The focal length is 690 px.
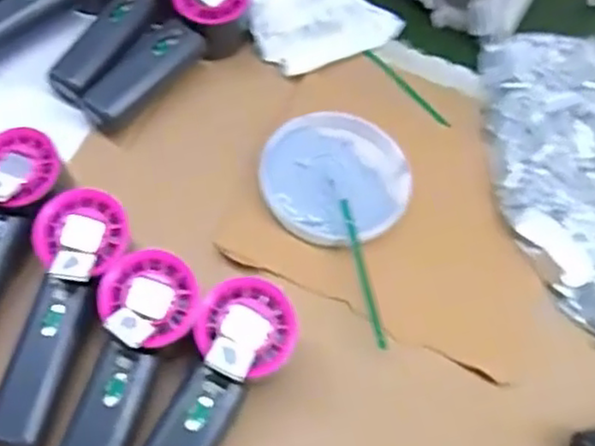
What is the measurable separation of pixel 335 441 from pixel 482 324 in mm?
120

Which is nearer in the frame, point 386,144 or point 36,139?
point 36,139

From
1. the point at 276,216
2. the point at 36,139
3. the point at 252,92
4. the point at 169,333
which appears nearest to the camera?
the point at 169,333

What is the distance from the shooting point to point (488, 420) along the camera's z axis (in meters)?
0.448

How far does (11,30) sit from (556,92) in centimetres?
42.1

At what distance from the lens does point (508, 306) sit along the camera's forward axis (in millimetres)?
478

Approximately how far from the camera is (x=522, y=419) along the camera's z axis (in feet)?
1.480

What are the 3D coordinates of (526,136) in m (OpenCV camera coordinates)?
(0.163, -0.064, 0.528)

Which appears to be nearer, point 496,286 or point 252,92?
point 496,286

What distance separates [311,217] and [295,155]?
0.051 m

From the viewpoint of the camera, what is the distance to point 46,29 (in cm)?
52.7

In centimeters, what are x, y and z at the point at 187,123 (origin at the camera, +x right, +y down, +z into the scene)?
(-8.3, -7.5, 51.0)

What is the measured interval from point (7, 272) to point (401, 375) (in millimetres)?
259

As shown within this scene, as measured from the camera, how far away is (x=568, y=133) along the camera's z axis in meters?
0.525

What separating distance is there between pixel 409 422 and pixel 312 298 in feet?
0.308

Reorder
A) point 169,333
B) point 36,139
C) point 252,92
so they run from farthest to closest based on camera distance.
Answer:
point 252,92
point 36,139
point 169,333

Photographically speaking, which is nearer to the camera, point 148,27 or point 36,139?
point 36,139

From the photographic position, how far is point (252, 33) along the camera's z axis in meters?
0.541

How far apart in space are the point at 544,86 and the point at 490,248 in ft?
0.486

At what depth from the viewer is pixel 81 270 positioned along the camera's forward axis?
0.394 meters

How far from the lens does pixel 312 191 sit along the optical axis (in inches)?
19.45

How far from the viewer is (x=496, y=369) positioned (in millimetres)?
459

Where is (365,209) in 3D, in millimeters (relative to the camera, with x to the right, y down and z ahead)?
(46, -10, 506)
